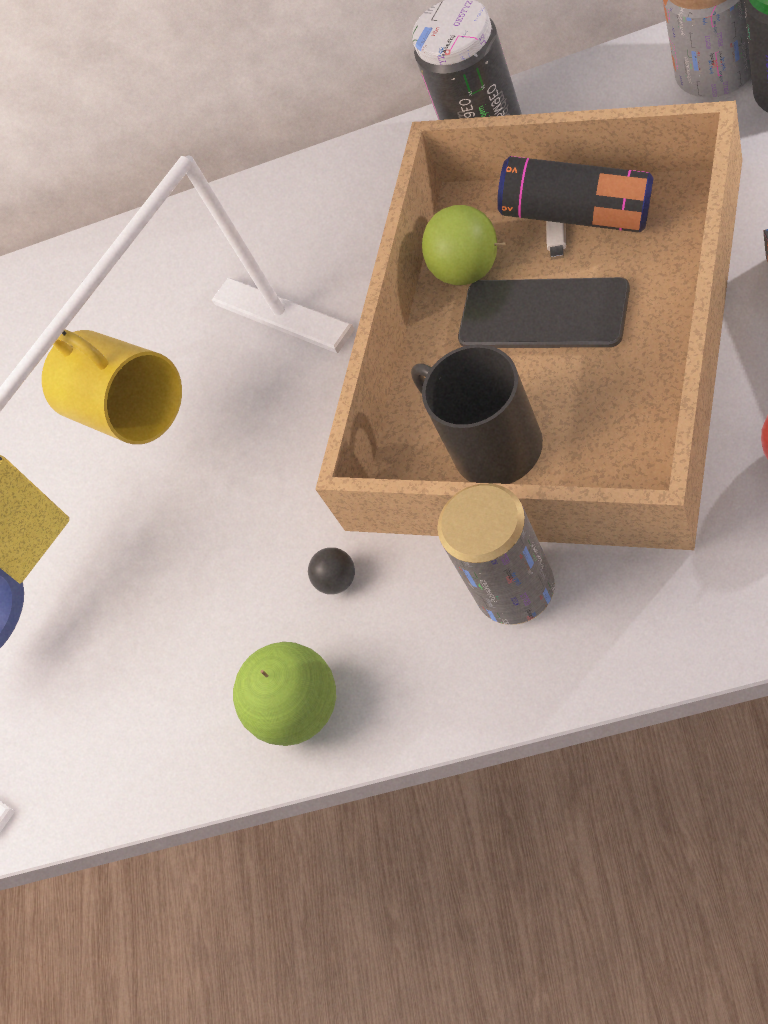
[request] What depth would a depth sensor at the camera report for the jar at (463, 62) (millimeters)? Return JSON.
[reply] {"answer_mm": 1194}
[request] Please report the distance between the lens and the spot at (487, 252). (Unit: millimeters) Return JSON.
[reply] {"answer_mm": 1196}
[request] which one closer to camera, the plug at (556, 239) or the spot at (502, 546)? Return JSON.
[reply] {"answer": "spot at (502, 546)"}
